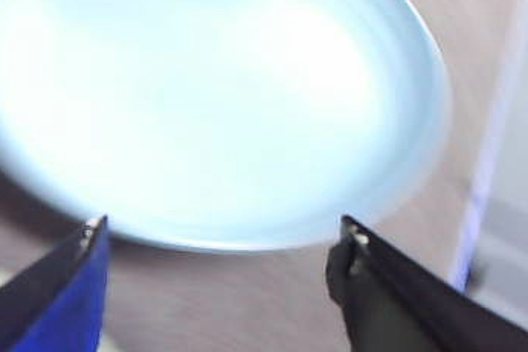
For the gripper to distance itself from the blue plate located at x=176, y=81, does it need to move left or right? right
After the gripper moves 40 cm in its pointing direction, are the fingertips short of the point level with the blue plate located at x=176, y=81? Write 1 for yes and 0 for no. 0
